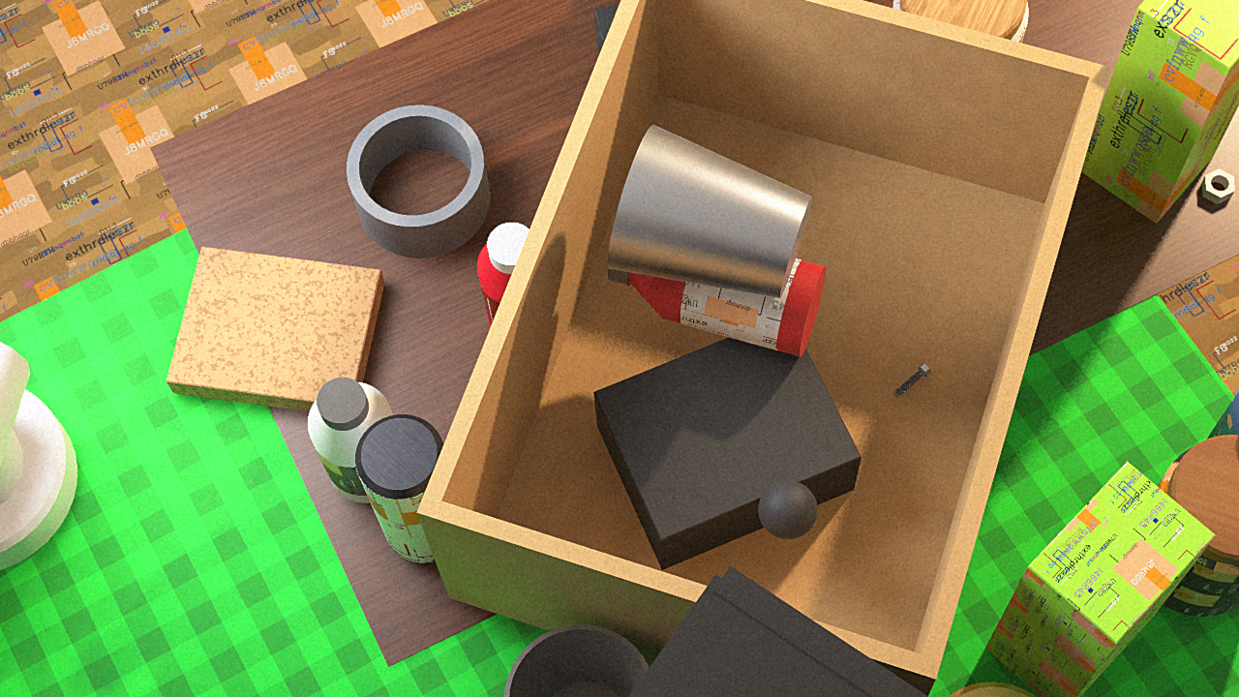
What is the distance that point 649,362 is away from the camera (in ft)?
4.417

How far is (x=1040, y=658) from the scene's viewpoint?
1.203m

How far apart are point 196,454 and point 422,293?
0.607 feet

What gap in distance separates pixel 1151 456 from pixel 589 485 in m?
0.365

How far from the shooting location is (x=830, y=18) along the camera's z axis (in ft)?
4.161

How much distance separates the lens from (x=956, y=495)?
1303 mm

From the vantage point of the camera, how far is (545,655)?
3.982 feet

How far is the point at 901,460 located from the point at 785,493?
130mm

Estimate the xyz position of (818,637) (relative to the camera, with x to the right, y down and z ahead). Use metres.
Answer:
(0.091, 0.133, 0.930)

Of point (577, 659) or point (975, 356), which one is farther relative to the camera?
point (975, 356)

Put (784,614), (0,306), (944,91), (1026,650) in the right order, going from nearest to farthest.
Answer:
(784,614), (1026,650), (944,91), (0,306)

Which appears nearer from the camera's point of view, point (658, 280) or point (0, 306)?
point (658, 280)

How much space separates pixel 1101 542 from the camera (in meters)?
1.113

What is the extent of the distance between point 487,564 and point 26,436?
1.102 ft

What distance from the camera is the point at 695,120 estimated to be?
1.418m

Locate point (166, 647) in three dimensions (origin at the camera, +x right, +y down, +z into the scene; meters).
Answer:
(-0.288, 0.189, 1.283)

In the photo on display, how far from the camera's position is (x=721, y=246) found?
1174 mm
